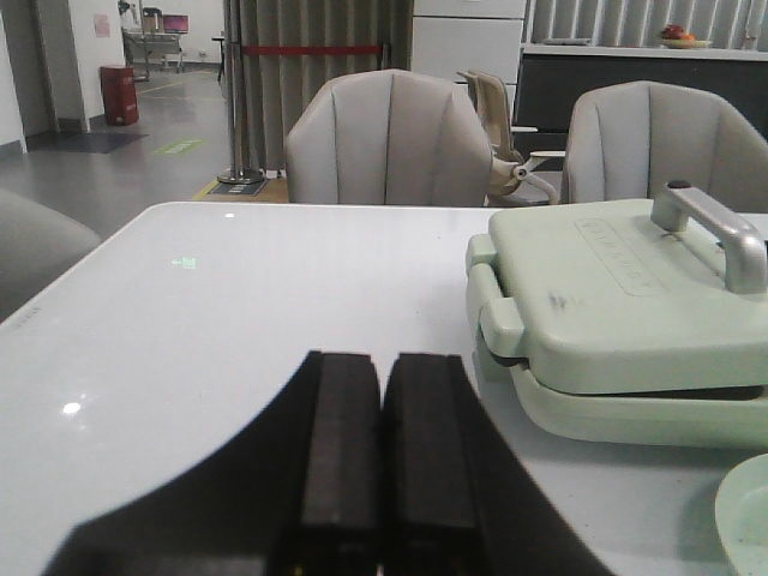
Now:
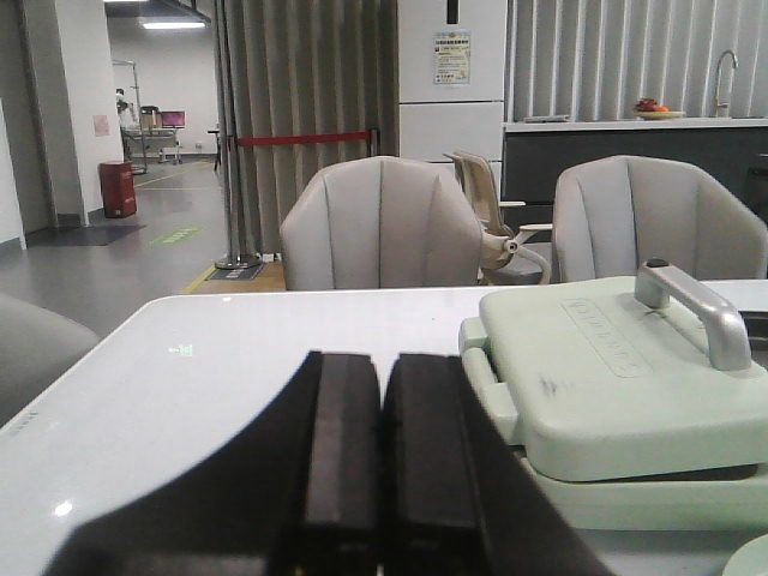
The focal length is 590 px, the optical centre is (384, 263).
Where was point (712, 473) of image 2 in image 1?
[716, 393]
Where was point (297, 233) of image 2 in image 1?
[302, 147]
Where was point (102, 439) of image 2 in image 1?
[105, 335]
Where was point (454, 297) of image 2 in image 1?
[461, 216]
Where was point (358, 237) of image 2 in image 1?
[365, 154]
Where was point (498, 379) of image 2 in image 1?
[505, 294]
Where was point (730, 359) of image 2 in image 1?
[747, 282]
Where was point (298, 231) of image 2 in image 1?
[303, 144]
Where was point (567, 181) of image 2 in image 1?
[584, 105]
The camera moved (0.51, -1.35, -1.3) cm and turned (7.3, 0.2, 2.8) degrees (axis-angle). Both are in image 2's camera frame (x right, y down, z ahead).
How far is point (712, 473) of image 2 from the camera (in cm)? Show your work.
Same point in image 1: (716, 393)
Lens distortion: small
With the camera's turn undone = (716, 393) rotated by (-7.3, -0.2, -2.8) degrees = (733, 457)
Parallax in x = 733 − 712 = 21 px
Pixels from centre = 733 − 384 = 349 px
Depth = (focal length × move right − pixels from centre × move ahead) ÷ parallax = (590 × 0.51 − 349 × (-1.3)) ÷ 21 = (300.9 − (-453.7)) ÷ 21 = 754.6 ÷ 21 = 35.9 cm
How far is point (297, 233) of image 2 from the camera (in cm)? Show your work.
Same point in image 1: (302, 147)
Lens distortion: small
With the camera's turn undone = (302, 147) rotated by (-7.3, -0.2, -2.8) degrees = (298, 228)
Parallax in y = 228 − 233 = -5 px, too small to triangulate
Depth ≈ 143.5 cm
